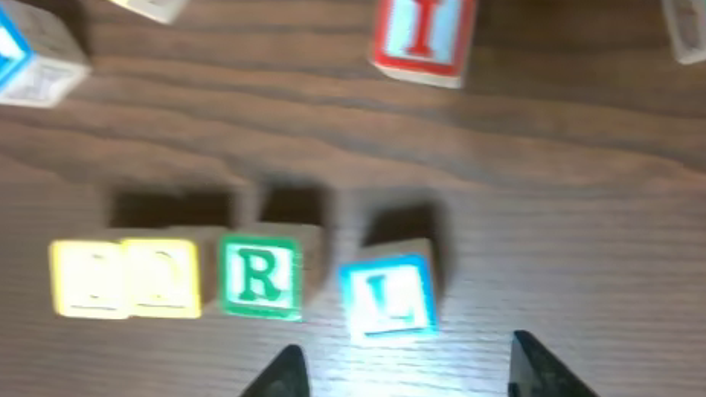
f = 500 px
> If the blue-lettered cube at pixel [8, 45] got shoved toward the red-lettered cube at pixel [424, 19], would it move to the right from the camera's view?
yes
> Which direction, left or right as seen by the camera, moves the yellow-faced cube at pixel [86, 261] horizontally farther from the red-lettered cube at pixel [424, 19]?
left
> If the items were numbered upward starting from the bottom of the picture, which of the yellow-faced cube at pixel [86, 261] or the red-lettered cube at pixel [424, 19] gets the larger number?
the red-lettered cube
